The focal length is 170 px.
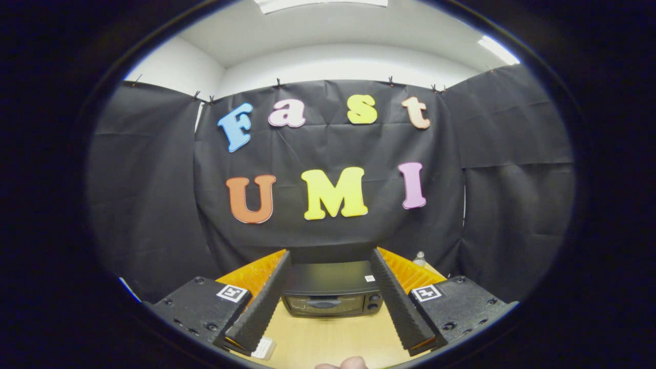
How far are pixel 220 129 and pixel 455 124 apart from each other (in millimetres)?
1752

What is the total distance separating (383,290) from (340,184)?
0.821 meters

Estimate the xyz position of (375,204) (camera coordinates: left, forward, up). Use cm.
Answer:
(-24.2, 90.0, -11.2)

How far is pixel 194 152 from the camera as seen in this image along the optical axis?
79.5 cm

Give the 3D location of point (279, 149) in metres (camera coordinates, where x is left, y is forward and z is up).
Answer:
(0.311, 0.910, 0.251)

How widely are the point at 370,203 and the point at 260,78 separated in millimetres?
1433

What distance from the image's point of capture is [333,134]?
0.932 metres

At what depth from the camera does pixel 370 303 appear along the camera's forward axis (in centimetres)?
38.4

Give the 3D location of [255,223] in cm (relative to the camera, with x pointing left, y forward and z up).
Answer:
(43.5, 84.3, -23.7)

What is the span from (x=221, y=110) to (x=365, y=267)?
4.840 ft

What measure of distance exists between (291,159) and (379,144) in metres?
0.533

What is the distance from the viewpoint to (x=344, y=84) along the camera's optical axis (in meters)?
0.972

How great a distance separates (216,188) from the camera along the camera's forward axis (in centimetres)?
83.8

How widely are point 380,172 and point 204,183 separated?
109.2cm

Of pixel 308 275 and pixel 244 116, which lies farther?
pixel 244 116

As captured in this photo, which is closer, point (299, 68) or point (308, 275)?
point (308, 275)

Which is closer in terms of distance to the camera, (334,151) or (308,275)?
(308,275)

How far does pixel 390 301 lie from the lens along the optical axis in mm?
79

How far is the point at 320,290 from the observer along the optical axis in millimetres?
431

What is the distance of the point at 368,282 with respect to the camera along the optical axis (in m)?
0.462

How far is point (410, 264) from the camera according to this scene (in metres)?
0.107
